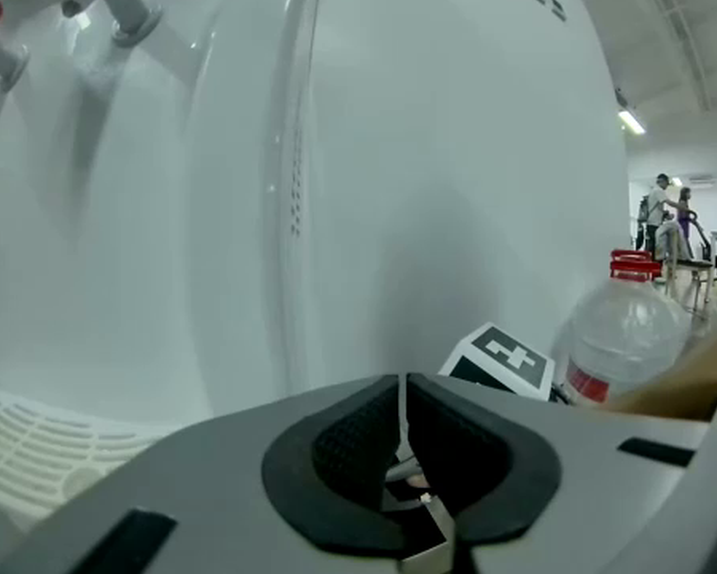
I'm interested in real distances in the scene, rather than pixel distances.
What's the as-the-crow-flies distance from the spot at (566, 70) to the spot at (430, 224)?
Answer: around 72.0 cm
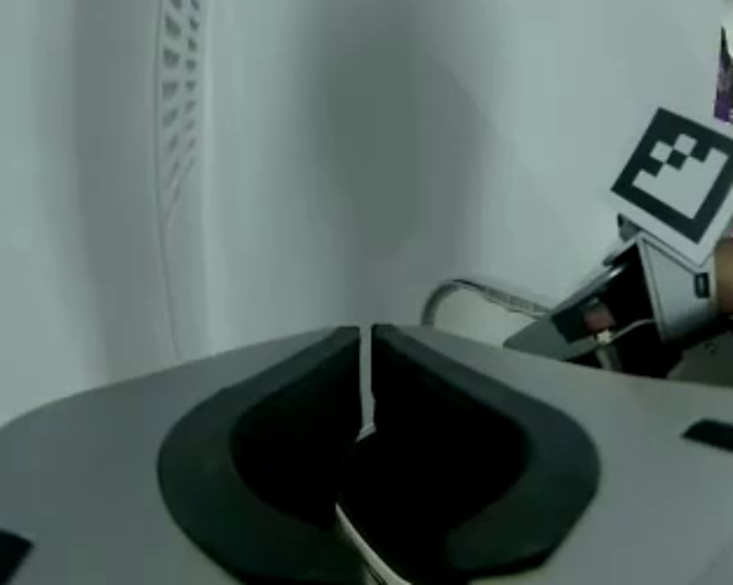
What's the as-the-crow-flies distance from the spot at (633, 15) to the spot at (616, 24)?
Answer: around 6.1 cm
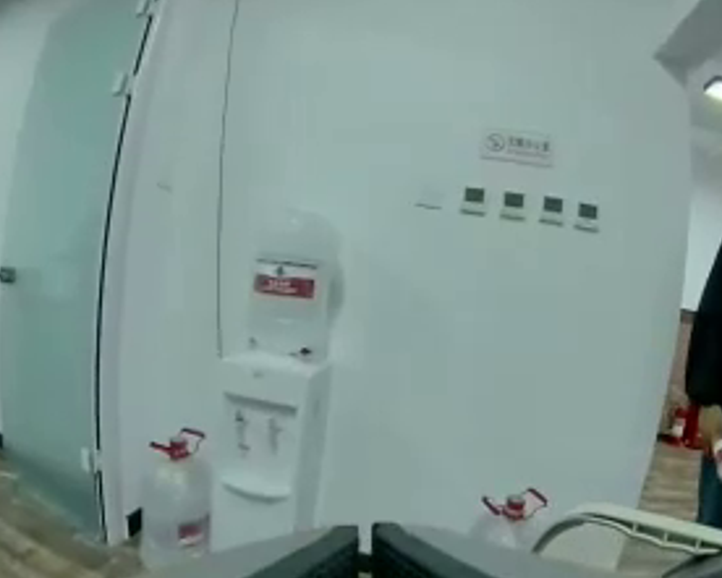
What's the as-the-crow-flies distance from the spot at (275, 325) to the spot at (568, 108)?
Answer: around 121.0 cm
